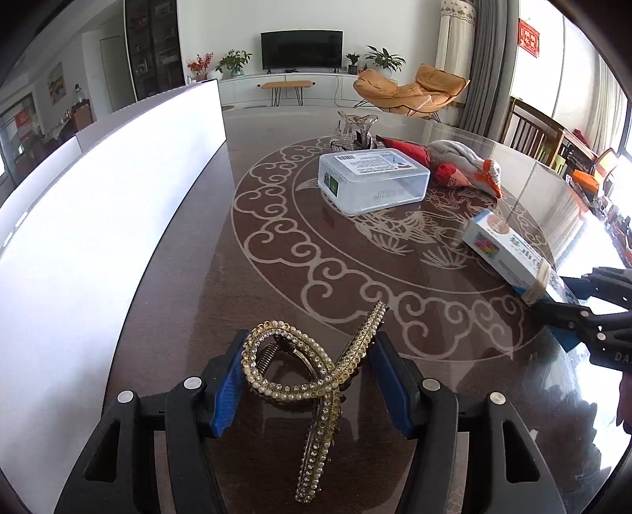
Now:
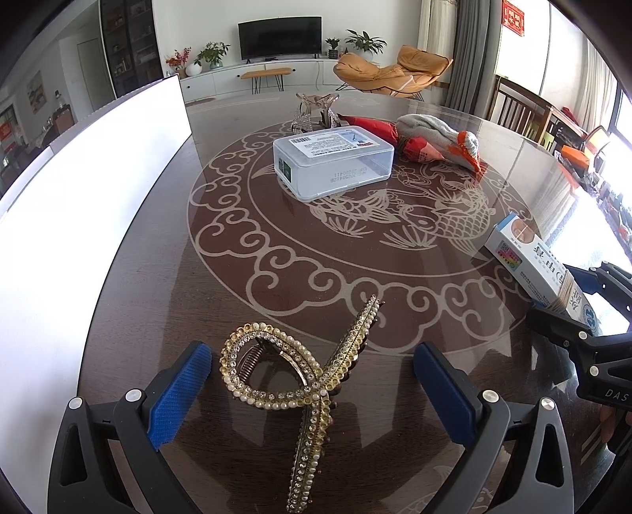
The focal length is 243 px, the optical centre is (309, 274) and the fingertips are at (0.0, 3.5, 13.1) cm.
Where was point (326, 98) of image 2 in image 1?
[365, 119]
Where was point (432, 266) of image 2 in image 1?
[464, 284]
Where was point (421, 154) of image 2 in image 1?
[451, 180]
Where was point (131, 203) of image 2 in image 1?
[170, 204]
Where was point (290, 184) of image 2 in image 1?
[335, 199]
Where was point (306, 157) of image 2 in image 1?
[354, 174]
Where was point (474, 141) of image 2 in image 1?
[498, 169]
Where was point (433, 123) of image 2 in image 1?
[462, 150]
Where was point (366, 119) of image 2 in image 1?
[401, 142]
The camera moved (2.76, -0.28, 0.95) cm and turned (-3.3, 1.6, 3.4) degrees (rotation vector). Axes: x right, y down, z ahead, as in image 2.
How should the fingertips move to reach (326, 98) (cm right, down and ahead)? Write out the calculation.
Match in image 1: (365, 119)
Lens distortion: too large to triangulate
Estimated depth ≈ 20.6 cm
Right of the camera ≈ 1.8 cm
Down from the camera ≈ -18.4 cm
Offset = (right, down, depth) - fingertips = (1.8, -18.4, 20.6) - (0.0, 3.5, 13.1) = (1.8, -21.9, 7.5) cm
Is that point where the fingertips would close? no
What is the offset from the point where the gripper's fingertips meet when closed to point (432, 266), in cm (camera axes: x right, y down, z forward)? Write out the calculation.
Match in image 1: (464, 284)
Lens distortion: too large to triangulate
Estimated depth ≈ 14.2 cm
Right of the camera ≈ 7.9 cm
Down from the camera ≈ -0.5 cm
Offset = (right, down, depth) - fingertips = (7.9, -0.5, 14.2) - (0.0, 3.5, 13.1) = (7.9, -4.0, 1.1) cm
Is that point where the fingertips would close? no
